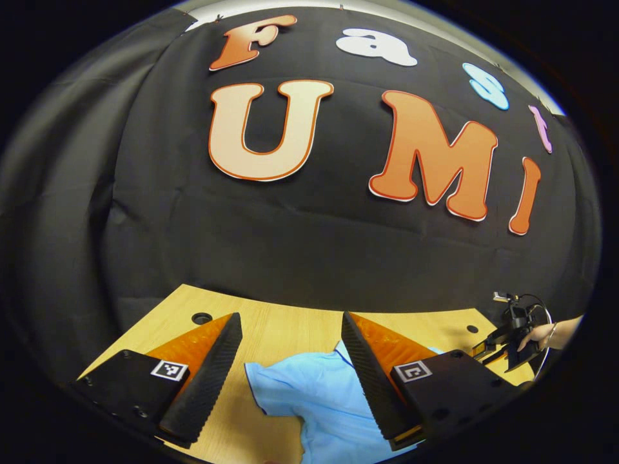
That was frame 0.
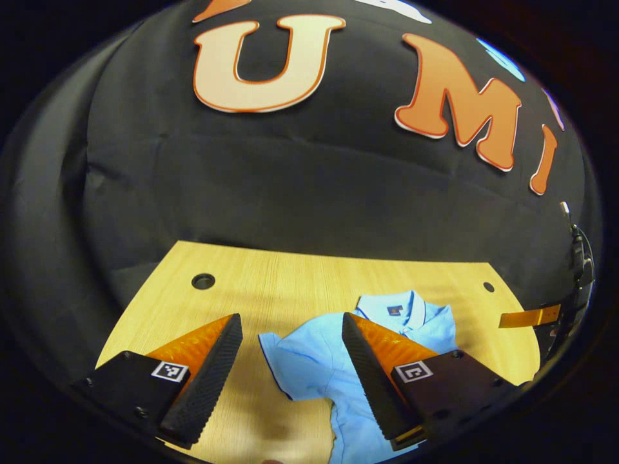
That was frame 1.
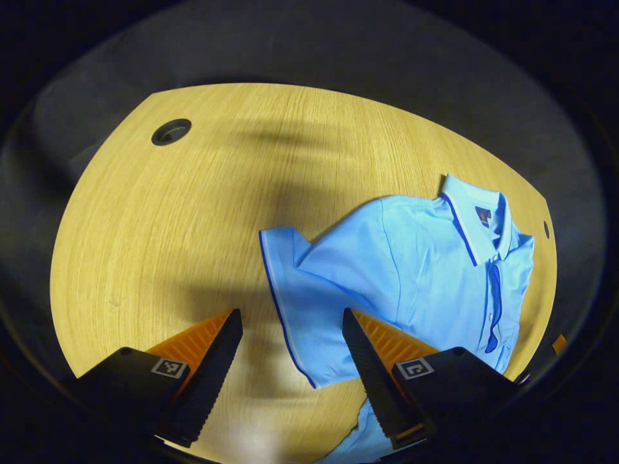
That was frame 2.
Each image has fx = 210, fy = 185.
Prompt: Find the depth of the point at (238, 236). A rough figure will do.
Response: about 7 in

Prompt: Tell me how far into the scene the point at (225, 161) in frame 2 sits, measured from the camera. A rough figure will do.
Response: about 7 in

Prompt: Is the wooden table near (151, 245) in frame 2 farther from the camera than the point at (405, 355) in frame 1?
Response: yes

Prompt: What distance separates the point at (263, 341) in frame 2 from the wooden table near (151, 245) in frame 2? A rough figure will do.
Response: about 6 in

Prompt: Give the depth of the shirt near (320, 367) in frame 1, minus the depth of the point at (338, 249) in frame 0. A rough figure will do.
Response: -9 in

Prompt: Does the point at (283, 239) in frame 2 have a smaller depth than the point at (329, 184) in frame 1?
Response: yes

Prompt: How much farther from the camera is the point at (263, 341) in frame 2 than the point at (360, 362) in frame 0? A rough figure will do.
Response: 2 in

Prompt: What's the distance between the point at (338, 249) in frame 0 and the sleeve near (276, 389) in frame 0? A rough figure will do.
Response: about 15 in

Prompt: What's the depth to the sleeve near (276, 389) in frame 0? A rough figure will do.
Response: about 11 in

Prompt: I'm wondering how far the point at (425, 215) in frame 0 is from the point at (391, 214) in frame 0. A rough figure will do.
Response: about 4 in

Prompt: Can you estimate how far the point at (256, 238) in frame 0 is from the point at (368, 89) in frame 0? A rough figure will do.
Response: about 21 in

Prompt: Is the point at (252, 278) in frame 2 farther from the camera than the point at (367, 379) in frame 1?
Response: yes

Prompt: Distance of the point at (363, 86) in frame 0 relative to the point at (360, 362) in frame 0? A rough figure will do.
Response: about 23 in

